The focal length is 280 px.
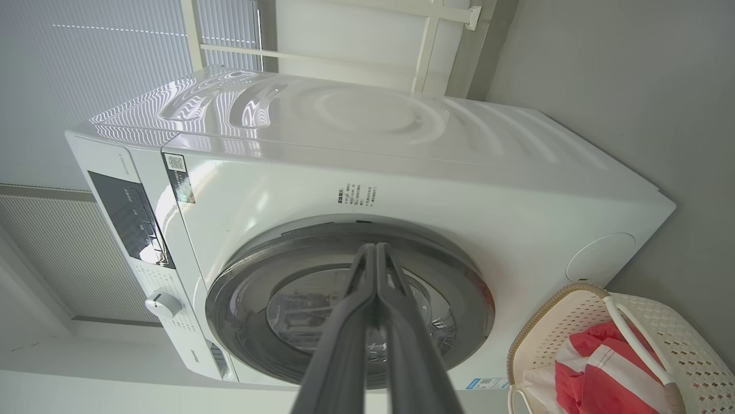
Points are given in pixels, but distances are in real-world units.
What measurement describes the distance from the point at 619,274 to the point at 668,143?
23.4 cm

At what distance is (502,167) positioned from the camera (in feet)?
1.331

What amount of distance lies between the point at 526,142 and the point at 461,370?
52.5 cm

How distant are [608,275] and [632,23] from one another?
48.8cm

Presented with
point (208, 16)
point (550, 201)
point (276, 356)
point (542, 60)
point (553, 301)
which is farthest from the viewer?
point (208, 16)

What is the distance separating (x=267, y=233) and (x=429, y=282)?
0.259 m

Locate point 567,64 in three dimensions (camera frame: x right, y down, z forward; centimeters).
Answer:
(49.8, -41.1, 67.8)

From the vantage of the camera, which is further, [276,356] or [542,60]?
[542,60]

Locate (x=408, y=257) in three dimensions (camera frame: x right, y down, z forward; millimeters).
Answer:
(57, 39, 390)

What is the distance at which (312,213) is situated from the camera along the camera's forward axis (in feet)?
1.296

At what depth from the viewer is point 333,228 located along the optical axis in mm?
374

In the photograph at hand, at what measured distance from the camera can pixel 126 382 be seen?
61.72 inches

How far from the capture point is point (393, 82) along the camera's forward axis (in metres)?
1.253

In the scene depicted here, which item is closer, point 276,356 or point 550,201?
point 550,201

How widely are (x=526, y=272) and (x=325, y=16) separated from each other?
1229 mm

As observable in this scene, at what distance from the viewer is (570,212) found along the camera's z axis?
1.301 feet

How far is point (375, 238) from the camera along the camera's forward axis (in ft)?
1.191

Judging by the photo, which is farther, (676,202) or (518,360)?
(518,360)

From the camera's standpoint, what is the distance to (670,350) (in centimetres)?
30.4

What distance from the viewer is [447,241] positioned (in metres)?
0.401

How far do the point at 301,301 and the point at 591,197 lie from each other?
0.488 meters

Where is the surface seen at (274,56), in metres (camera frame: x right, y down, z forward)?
(-0.405, -0.754, 1.208)

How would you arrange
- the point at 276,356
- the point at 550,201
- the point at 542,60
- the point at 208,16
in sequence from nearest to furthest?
the point at 550,201
the point at 276,356
the point at 542,60
the point at 208,16
